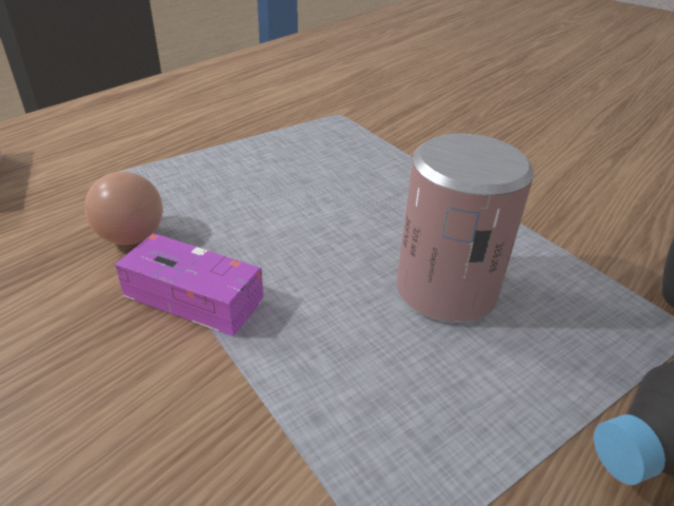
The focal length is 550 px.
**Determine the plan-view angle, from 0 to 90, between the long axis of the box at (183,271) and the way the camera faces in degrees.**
68

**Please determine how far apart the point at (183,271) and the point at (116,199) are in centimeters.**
8.4

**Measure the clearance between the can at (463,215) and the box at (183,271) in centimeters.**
9.6

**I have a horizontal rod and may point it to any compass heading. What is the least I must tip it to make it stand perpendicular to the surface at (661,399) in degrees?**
50

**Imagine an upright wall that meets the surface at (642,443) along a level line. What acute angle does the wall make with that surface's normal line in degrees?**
21

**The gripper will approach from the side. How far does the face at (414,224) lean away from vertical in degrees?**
0

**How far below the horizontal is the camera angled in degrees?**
38

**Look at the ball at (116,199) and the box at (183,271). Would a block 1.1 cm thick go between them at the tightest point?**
Yes.

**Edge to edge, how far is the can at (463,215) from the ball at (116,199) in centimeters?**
18.7

